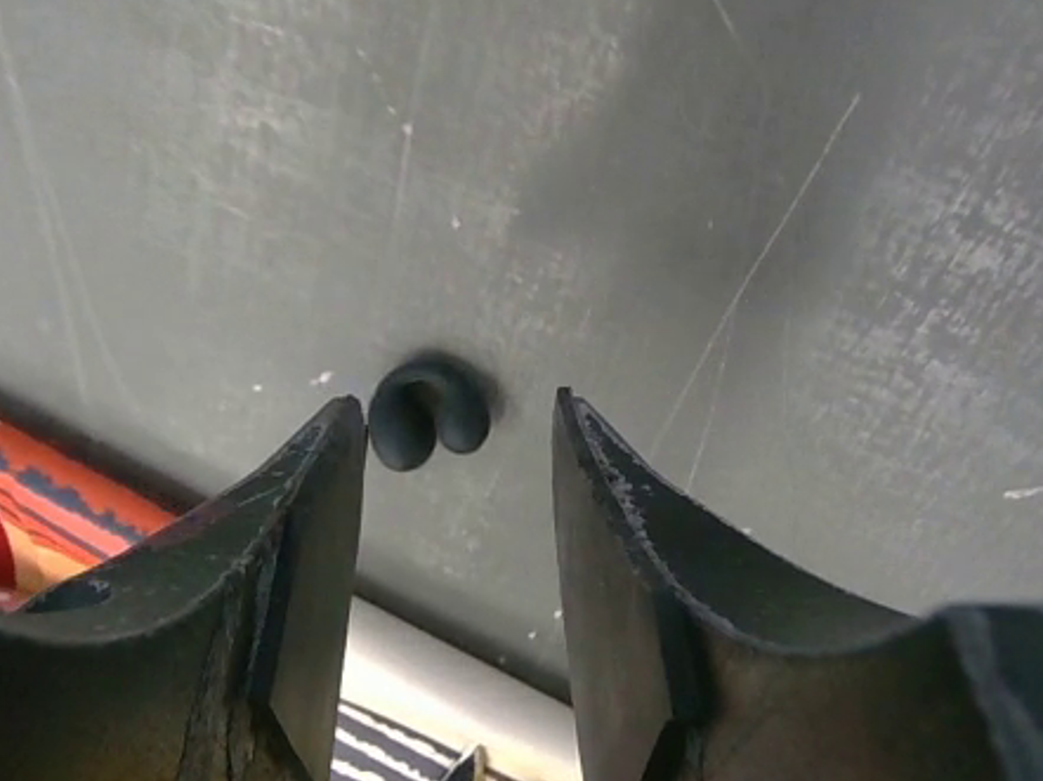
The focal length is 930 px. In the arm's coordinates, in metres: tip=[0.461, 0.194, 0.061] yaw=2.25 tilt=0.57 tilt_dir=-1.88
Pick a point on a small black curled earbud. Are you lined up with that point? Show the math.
Small black curled earbud: pixel (430, 397)
Where the gripper would land: (533, 307)
Error right in the picture ≈ -0.022 m
Error up in the picture ≈ -0.024 m
Picture right, in the arm's axes = (cos(yaw), sin(yaw)) = (cos(2.25), sin(2.25)) = (-0.628, 0.778)
Picture up, in the arm's axes = (-sin(yaw), cos(yaw)) = (-0.778, -0.628)
Move = error right × picture right + error up × picture up = -0.022 × (-0.628, 0.778) + (-0.024) × (-0.778, -0.628) = (0.032, -0.002) m
Target = tip + move = (0.461, 0.194) + (0.032, -0.002) = (0.493, 0.192) m
Distance to move = √(0.032² + (-0.002)²) = 0.032 m
Lined up (within 0.02 m)? 0.032 ≥ 0.02, so no
